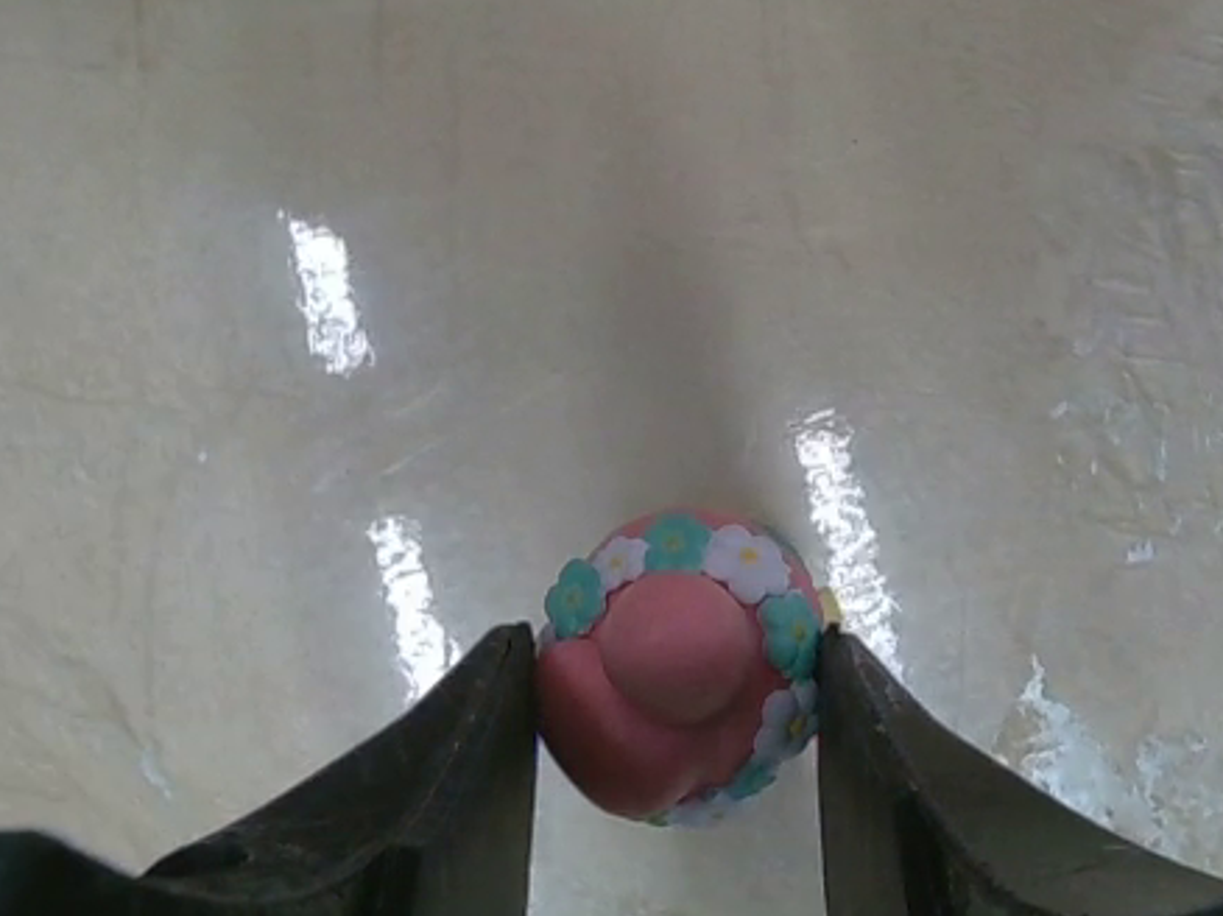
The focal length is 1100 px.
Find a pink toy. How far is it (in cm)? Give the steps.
Location: (677, 663)
Edge pixels: (679, 509), (679, 822)
Span in the image = 822 − 509 = 313 px
Actual span ≈ 4.1 cm
Depth = focal length × actual span ÷ span in the image = 1100 × 4.1 ÷ 313 = 14.4 cm
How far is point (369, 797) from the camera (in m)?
0.087
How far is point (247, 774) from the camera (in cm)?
20.6
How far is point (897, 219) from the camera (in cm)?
19.9
